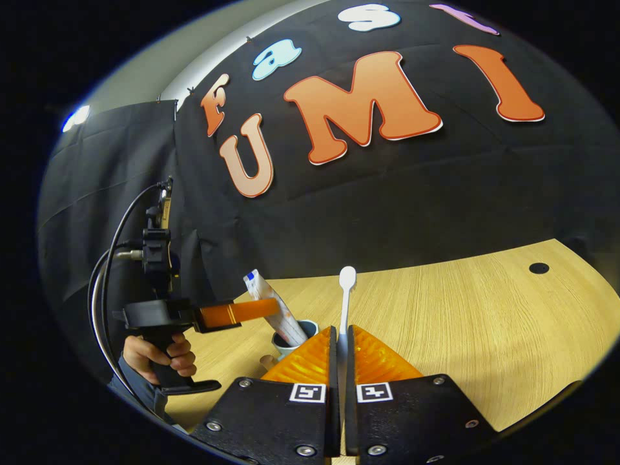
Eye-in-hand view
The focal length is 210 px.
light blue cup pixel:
(281,349)
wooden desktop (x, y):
(472,322)
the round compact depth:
not visible
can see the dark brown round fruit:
false
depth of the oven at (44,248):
not found
